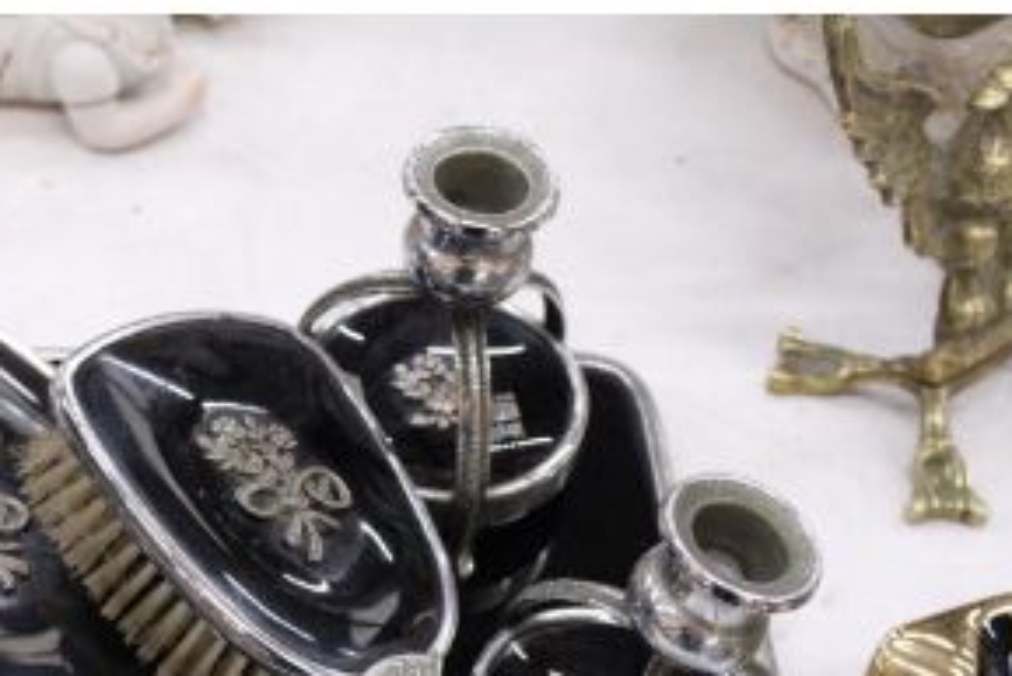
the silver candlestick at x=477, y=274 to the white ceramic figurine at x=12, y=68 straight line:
26.0 cm
